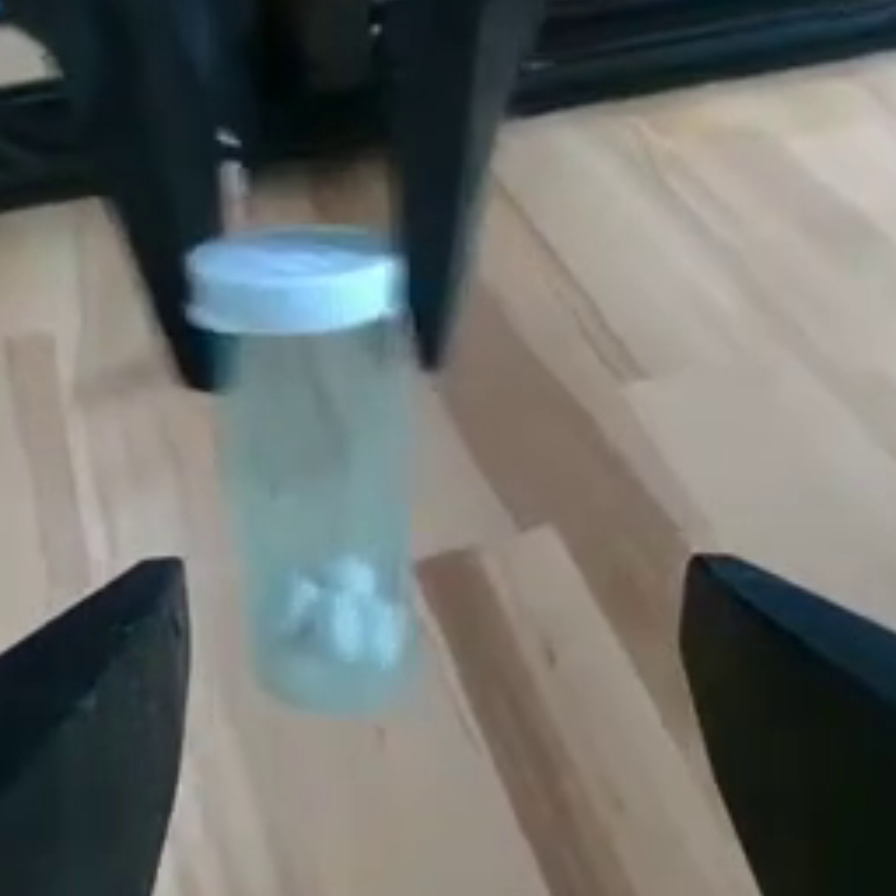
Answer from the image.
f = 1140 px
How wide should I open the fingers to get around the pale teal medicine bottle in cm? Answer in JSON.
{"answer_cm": 2.4}
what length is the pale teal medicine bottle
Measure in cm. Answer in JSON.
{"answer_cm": 6.6}
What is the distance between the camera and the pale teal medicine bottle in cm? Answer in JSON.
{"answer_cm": 14.5}
